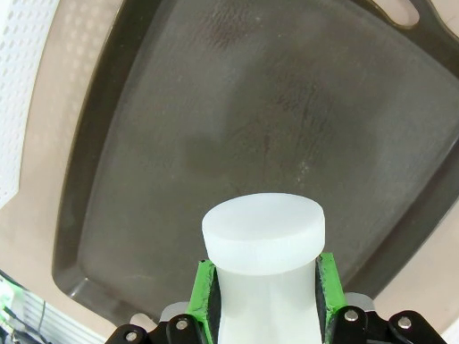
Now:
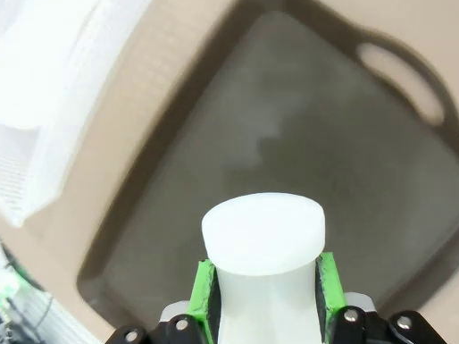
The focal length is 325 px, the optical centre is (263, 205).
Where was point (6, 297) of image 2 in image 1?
[3, 308]
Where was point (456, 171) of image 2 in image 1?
[443, 81]
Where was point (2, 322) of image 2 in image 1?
[7, 333]
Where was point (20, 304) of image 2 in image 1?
[19, 310]
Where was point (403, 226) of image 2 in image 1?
[391, 151]
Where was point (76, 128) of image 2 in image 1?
[15, 114]
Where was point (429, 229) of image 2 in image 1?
[422, 151]
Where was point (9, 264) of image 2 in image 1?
out of view
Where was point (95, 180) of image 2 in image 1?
[47, 164]
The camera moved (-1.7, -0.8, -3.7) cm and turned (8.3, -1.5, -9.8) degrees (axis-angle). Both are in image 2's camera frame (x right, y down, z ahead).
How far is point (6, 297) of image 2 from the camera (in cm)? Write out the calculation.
Match in image 1: (3, 308)
Lens distortion: too large to triangulate
Estimated depth ≈ 54.8 cm
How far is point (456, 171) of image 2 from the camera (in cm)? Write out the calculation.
Match in image 1: (443, 81)
Lens distortion: too large to triangulate
Estimated depth ≈ 24.9 cm
